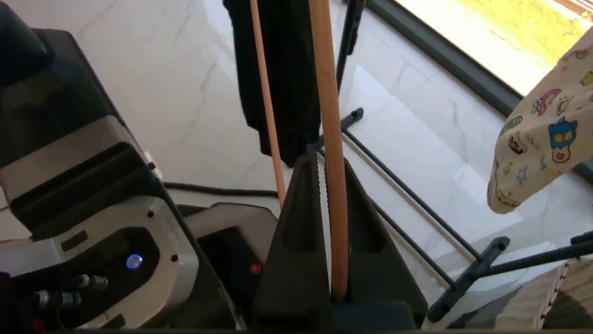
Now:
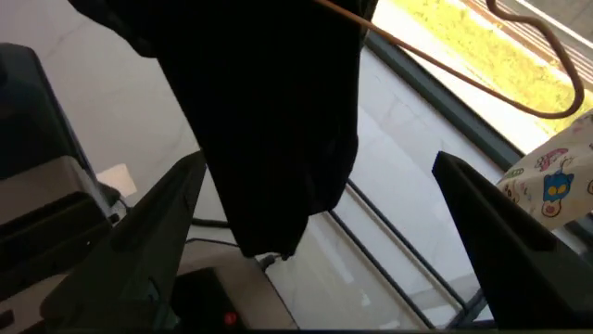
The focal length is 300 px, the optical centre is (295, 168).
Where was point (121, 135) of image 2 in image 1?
[146, 117]
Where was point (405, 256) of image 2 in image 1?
[418, 213]
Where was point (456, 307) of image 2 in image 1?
[469, 258]
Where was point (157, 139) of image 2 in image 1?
[178, 118]
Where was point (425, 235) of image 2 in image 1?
[438, 192]
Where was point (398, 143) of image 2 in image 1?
[409, 106]
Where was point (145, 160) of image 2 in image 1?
[168, 138]
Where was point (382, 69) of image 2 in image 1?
[388, 32]
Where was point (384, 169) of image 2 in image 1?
[396, 132]
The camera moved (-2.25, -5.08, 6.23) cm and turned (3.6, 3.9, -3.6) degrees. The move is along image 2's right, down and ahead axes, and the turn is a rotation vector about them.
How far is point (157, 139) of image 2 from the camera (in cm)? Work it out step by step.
Same point in image 1: (178, 118)
Lens distortion: small
Without the rotation = (178, 118) rotated by (-3.6, -3.9, 3.6) degrees = (158, 128)
Disparity in y = 128 − 139 = -11 px
Pixels from centre = 128 − 168 = -40 px
Depth = (focal length × move down − pixels from centre × move ahead) ÷ disparity = (300 × (-5.08) − (-40) × 6.23) ÷ (-11) = (-1524 − (-249.2)) ÷ (-11) = -1274.8 ÷ (-11) = 115.9 cm
